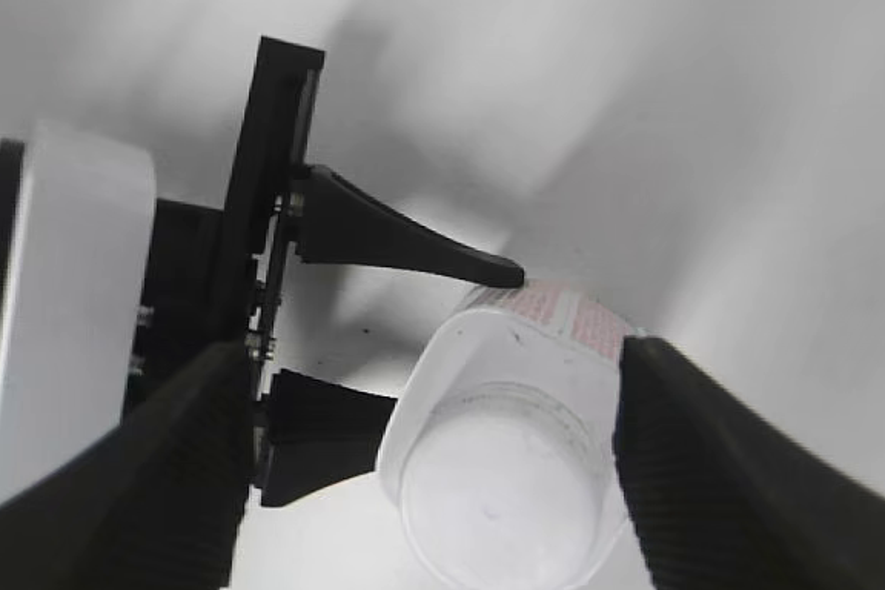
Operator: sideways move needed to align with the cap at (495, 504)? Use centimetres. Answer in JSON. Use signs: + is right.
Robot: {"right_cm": 1.1}
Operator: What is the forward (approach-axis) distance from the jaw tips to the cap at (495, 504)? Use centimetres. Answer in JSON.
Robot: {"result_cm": 0.8}
